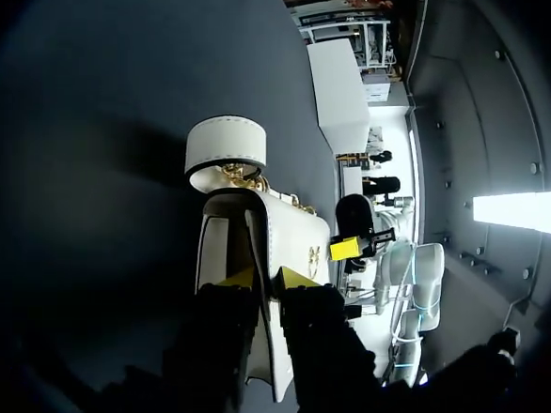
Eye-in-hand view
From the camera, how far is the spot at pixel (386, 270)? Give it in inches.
About 15.7 in from the camera.
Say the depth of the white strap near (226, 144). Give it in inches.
Around 3.2 in.
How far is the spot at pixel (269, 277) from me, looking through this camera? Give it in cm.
Close to 10.3 cm.
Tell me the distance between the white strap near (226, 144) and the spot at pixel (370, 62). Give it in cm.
443.4 cm
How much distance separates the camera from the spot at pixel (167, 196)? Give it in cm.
9.7 cm, roughly.
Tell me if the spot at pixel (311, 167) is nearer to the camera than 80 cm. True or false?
True
